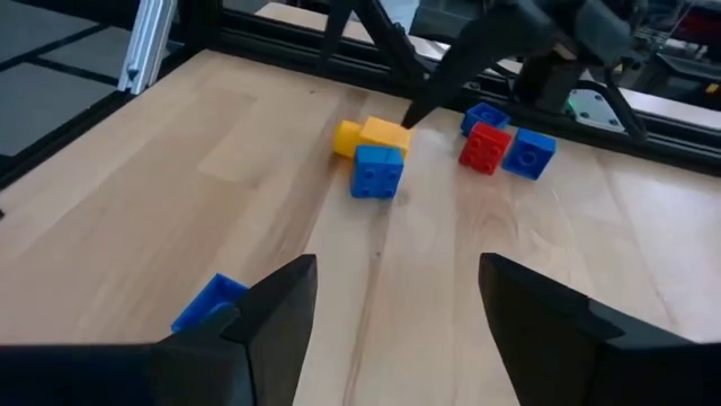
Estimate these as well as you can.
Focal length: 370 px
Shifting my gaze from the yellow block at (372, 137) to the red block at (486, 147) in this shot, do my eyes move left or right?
right

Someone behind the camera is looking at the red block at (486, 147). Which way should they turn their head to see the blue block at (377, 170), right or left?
left

